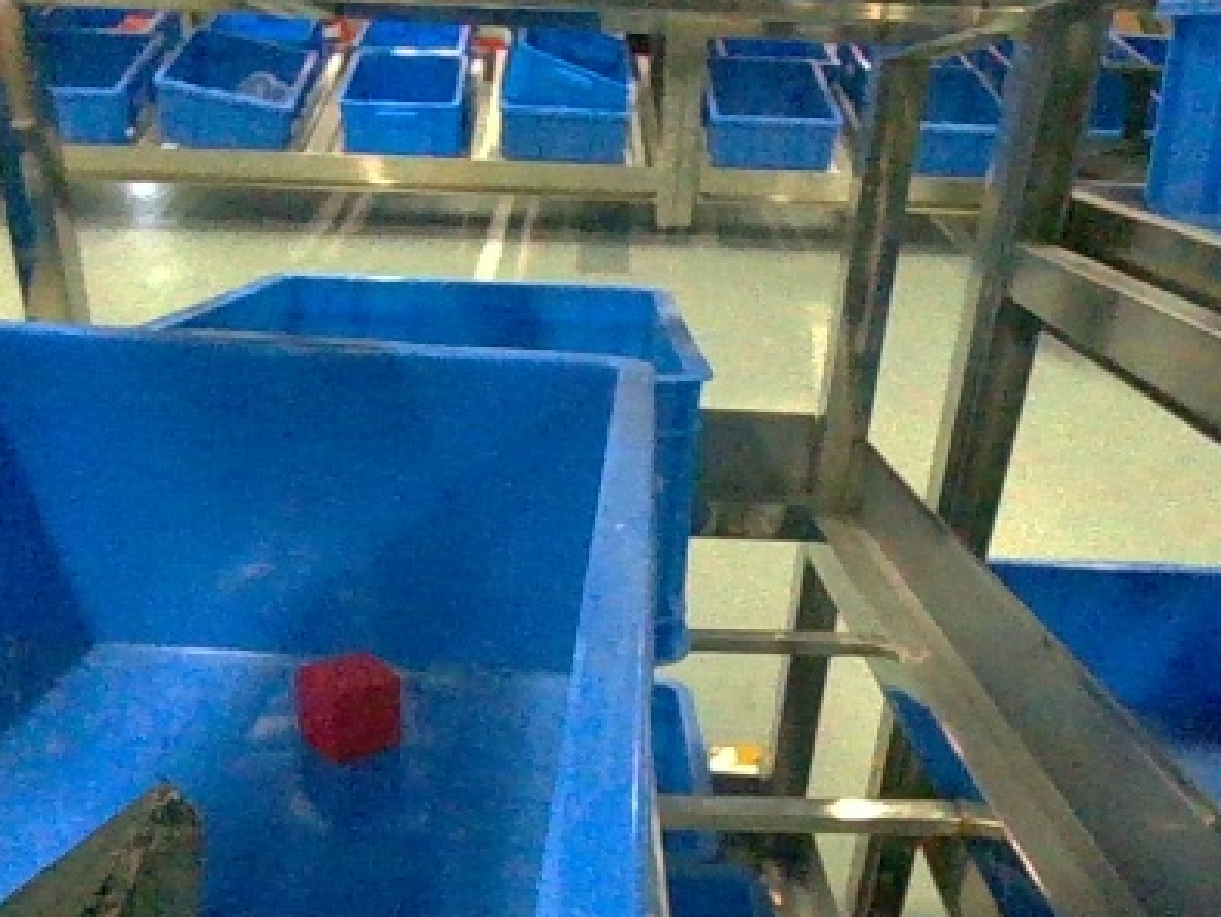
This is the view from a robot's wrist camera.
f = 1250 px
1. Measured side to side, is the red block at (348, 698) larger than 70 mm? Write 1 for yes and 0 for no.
0
